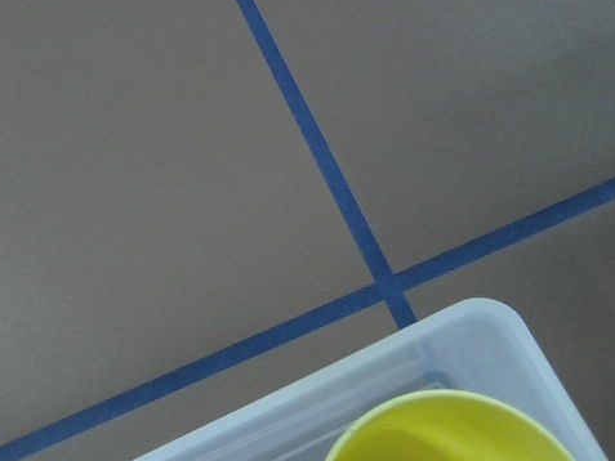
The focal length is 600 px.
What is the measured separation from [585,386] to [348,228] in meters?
0.133

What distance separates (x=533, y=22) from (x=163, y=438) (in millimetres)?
305

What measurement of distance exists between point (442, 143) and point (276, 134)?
0.303 ft

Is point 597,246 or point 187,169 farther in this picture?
point 187,169

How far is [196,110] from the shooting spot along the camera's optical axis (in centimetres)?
35.1

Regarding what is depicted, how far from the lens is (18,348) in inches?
12.36

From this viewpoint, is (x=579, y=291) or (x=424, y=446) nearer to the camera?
(x=424, y=446)

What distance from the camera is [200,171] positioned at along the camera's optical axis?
338mm

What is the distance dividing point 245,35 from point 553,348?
0.804 ft

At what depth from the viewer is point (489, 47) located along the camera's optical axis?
0.347m

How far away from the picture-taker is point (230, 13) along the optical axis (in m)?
0.371

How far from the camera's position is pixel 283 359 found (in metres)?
0.301

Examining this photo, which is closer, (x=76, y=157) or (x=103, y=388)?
(x=103, y=388)

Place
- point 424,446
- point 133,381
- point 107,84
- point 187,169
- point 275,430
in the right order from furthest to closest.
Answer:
1. point 107,84
2. point 187,169
3. point 133,381
4. point 275,430
5. point 424,446

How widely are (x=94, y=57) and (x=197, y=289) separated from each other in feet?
0.556

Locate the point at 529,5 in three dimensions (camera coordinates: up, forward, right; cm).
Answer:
(13.1, 35.4, 12.9)

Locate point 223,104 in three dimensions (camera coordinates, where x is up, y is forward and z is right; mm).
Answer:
(75, 351, -50)

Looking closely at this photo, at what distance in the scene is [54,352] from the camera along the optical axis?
12.27 inches

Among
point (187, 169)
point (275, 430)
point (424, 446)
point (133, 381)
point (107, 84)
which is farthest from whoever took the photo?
point (107, 84)

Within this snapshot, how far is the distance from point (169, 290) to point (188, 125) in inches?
3.91

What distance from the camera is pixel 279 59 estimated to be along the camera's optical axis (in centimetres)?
35.8

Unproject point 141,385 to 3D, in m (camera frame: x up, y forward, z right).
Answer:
(-0.079, 0.303, -0.085)

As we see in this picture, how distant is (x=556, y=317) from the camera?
297mm
